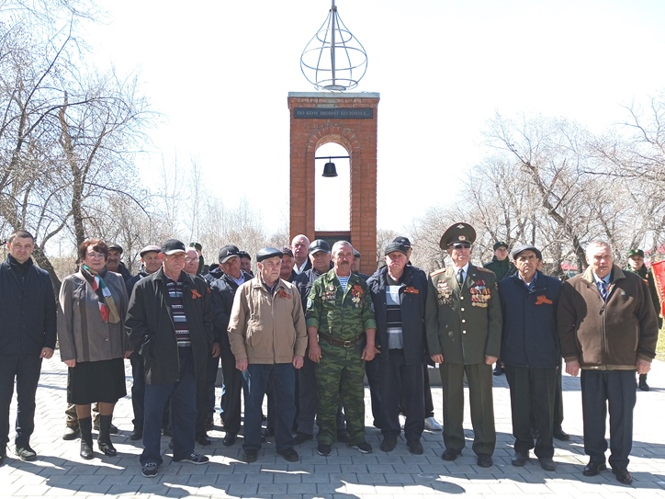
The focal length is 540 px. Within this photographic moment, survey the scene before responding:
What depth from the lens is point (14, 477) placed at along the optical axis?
4.45 meters

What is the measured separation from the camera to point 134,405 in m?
5.54

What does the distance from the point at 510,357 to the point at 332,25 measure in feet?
22.6

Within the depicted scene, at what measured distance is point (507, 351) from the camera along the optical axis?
4949mm

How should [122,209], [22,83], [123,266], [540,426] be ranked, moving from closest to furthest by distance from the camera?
[540,426], [123,266], [22,83], [122,209]

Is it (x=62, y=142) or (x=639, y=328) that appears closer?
(x=639, y=328)

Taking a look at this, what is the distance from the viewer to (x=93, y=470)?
182 inches

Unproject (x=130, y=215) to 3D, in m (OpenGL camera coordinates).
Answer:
(-5.12, 0.86, -13.62)

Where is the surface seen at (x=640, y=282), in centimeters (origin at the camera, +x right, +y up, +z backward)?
(260, -28, -460)

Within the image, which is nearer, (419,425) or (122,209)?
(419,425)

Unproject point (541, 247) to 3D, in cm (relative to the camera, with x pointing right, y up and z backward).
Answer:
(1004, 9, -2618)

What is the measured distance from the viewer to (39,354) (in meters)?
5.04

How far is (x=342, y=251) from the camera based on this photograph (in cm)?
524

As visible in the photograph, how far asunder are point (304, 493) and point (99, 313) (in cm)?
248

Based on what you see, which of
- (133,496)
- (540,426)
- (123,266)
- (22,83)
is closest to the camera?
(133,496)

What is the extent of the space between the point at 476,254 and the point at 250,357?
30.8m

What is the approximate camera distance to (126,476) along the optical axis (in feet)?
14.8

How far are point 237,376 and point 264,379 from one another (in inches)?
26.6

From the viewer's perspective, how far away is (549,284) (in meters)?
4.94

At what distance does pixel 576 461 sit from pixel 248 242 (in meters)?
31.6

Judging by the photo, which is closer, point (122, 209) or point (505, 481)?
point (505, 481)

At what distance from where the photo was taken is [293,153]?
29.2 feet

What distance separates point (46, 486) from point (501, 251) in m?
6.90
